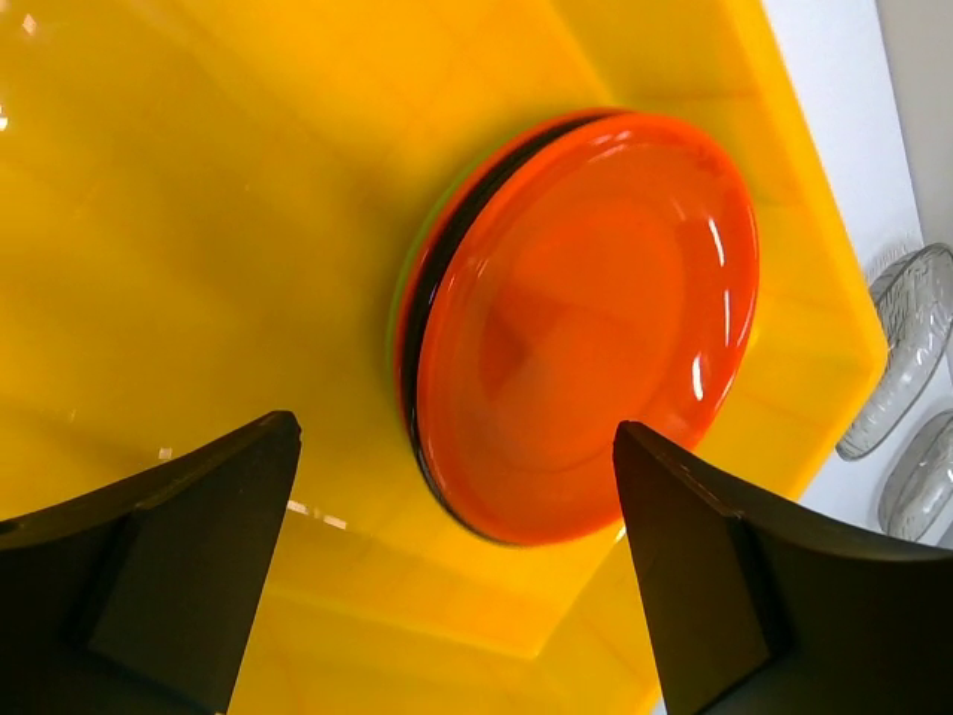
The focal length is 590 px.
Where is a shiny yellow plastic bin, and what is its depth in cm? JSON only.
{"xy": [224, 167], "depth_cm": 15.3}
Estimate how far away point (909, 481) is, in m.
0.536
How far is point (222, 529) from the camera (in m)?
0.108
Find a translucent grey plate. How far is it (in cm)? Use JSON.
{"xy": [912, 294], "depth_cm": 40.1}
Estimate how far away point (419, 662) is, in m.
0.239
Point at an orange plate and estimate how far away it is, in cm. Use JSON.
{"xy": [593, 304], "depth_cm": 20.8}
